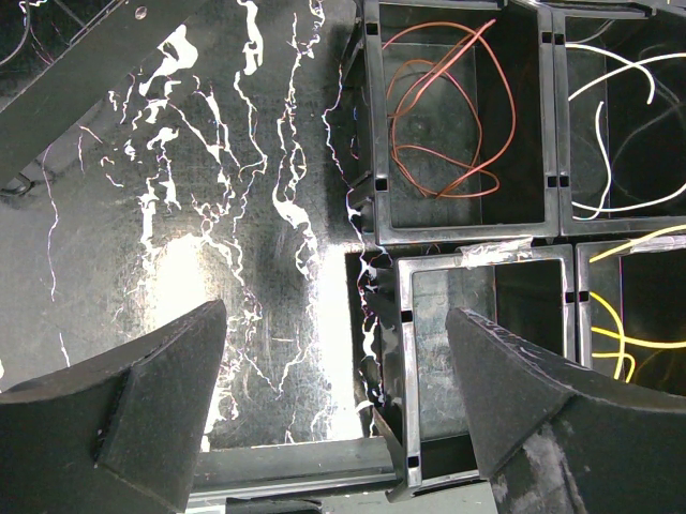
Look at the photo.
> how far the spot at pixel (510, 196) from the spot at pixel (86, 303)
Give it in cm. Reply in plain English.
The straight-line distance between the spot at pixel (510, 196) and the spot at pixel (86, 303) is 30 cm.
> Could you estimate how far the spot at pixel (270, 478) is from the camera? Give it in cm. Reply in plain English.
The distance between the lens and the spot at pixel (270, 478) is 32 cm.
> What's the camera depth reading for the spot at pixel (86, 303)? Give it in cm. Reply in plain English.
The depth at the spot at pixel (86, 303) is 28 cm.
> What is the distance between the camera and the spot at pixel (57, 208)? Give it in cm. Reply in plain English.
The spot at pixel (57, 208) has a depth from the camera of 28 cm.
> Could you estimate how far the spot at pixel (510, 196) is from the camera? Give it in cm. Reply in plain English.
The spot at pixel (510, 196) appears at a camera distance of 29 cm.
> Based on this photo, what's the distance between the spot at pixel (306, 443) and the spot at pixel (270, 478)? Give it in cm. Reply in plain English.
The actual distance between the spot at pixel (306, 443) and the spot at pixel (270, 478) is close to 4 cm.
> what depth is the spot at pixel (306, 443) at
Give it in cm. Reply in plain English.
The spot at pixel (306, 443) appears at a camera distance of 32 cm.
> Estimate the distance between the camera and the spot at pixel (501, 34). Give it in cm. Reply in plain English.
The distance between the lens and the spot at pixel (501, 34) is 29 cm.
